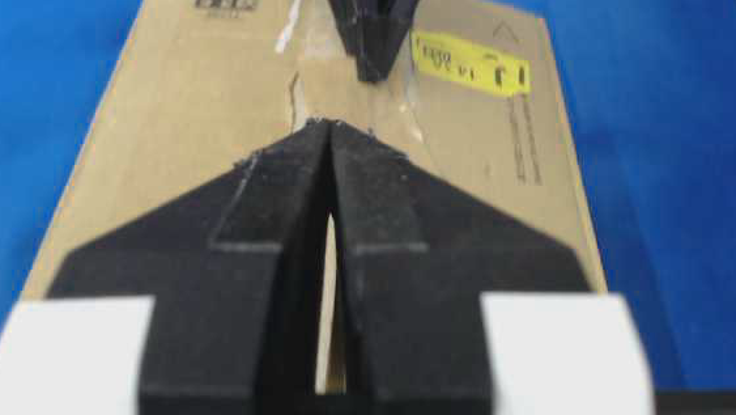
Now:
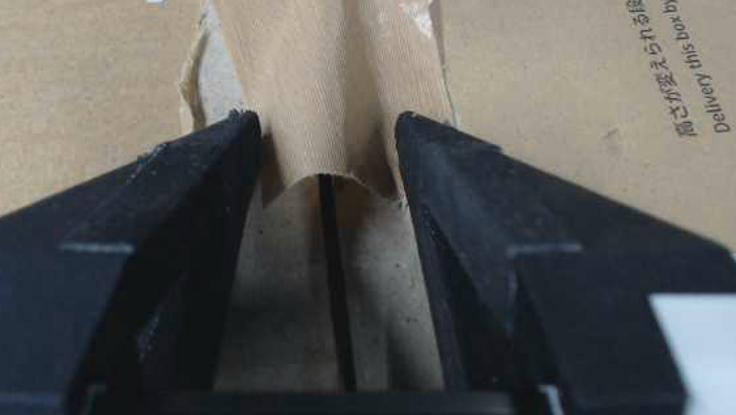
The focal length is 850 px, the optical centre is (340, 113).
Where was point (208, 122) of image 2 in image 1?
[296, 113]
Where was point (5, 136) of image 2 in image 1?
[196, 94]
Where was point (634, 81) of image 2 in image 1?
[503, 152]
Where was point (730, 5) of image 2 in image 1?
[560, 136]
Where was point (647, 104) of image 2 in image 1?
[507, 163]
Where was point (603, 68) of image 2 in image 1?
[490, 143]
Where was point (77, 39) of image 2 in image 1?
[237, 63]
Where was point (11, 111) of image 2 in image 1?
[200, 84]
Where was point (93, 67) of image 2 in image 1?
[243, 77]
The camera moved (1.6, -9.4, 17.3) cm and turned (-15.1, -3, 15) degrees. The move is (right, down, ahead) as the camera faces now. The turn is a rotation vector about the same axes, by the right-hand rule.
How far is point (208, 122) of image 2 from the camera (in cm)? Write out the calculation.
Match in image 1: (296, 113)
Lens distortion: small
Corrected for the turn = (296, 113) rotated by (15.1, 3, -15) degrees = (311, -107)
Parallax in y = -107 − 122 = -229 px
Pixels from centre = -107 − 113 = -220 px
Depth = (focal length × move down − pixels from centre × move ahead) ÷ parallax = (850 × (-9.4) − (-220) × 17.3) ÷ (-229) = (-7990 − (-3806)) ÷ (-229) = -4184 ÷ (-229) = 18.3 cm
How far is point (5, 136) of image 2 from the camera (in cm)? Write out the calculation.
Match in image 1: (196, 94)
Lens distortion: small
Corrected for the turn = (196, 94) rotated by (15.1, 3, -15) degrees = (207, -99)
Parallax in y = -99 − 136 = -235 px
Pixels from centre = -99 − 113 = -212 px
Depth = (focal length × move down − pixels from centre × move ahead) ÷ parallax = (850 × (-9.4) − (-212) × 17.3) ÷ (-235) = (-7990 − (-3667.6)) ÷ (-235) = -4322.4 ÷ (-235) = 18.4 cm
